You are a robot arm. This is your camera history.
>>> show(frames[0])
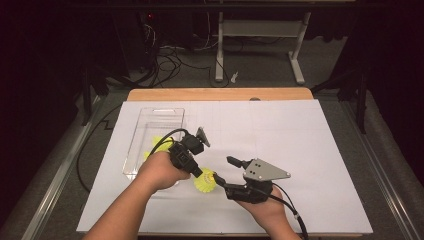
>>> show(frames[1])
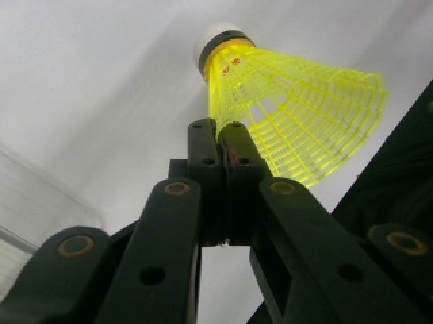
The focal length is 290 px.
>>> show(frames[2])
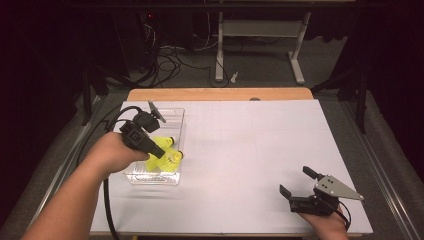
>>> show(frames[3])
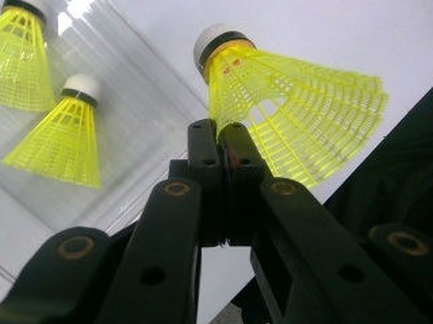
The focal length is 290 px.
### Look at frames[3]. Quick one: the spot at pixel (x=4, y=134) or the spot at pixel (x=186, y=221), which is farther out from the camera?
The spot at pixel (x=4, y=134).

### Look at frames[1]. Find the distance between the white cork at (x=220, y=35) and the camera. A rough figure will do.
~11 cm.

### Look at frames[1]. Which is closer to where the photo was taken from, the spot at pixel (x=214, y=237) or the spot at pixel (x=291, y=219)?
The spot at pixel (x=291, y=219).

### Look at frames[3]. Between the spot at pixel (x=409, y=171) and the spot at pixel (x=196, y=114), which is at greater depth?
The spot at pixel (x=409, y=171).

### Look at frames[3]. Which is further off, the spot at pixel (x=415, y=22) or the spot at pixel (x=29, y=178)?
The spot at pixel (x=415, y=22).

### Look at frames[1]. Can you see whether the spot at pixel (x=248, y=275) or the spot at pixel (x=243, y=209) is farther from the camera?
The spot at pixel (x=248, y=275).

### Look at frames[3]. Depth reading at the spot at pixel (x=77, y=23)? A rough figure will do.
~22 cm.

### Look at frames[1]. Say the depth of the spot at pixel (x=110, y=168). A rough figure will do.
~18 cm.

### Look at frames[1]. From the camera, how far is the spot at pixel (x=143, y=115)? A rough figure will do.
~18 cm.

